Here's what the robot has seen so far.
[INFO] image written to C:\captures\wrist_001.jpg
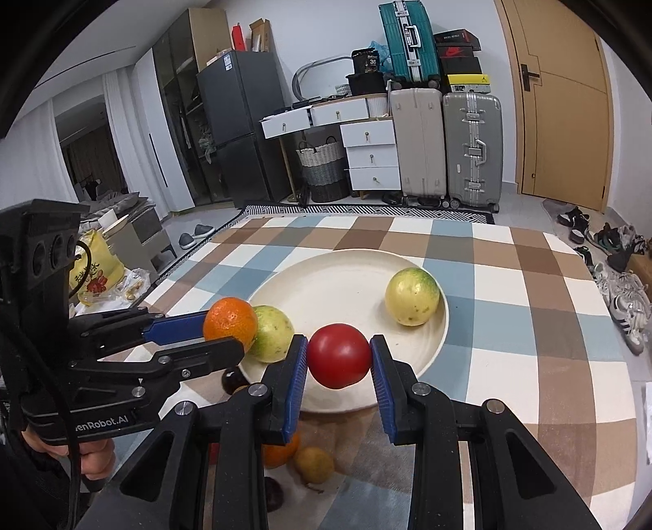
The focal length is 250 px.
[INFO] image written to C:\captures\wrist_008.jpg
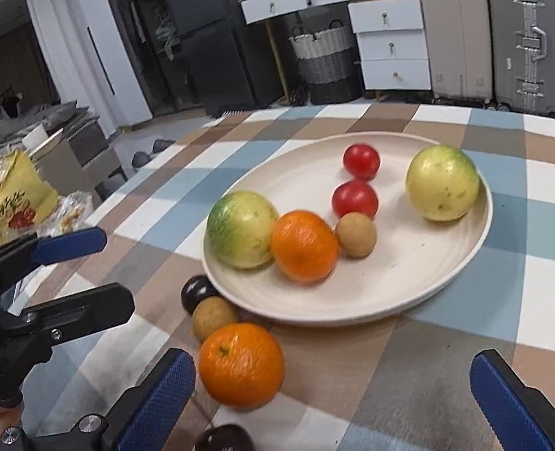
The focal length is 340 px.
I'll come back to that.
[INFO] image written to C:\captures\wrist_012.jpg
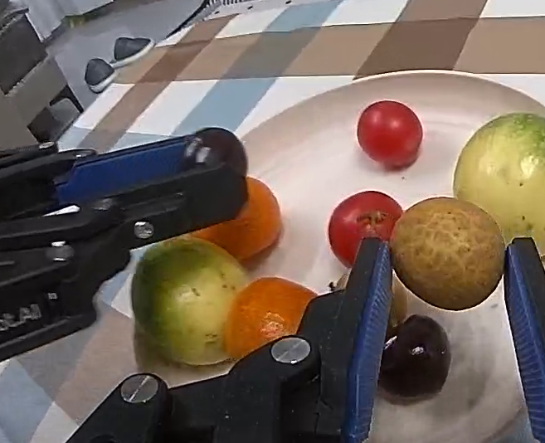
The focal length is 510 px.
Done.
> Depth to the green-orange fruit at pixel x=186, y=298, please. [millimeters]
I'd estimate 195 mm.
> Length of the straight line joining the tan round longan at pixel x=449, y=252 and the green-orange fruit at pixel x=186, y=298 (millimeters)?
Straight line: 111 mm.
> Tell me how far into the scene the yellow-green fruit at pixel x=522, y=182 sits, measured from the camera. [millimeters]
The camera is 151 mm from the yellow-green fruit at pixel x=522, y=182.
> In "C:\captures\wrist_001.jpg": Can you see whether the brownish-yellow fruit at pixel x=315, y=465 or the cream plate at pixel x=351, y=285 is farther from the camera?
I think the cream plate.
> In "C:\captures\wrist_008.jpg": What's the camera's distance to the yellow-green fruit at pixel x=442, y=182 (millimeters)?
Roughly 190 mm from the viewpoint.
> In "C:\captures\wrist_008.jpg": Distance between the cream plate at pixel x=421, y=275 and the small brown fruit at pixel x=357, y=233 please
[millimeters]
About 48 mm, straight-line.
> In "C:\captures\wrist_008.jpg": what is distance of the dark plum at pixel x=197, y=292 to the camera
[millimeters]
Roughly 215 mm.
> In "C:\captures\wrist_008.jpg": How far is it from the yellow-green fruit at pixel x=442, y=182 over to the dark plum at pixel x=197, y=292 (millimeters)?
Estimated: 173 mm.
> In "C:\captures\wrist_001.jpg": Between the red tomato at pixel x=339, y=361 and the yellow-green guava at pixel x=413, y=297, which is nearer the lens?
Looks like the red tomato.
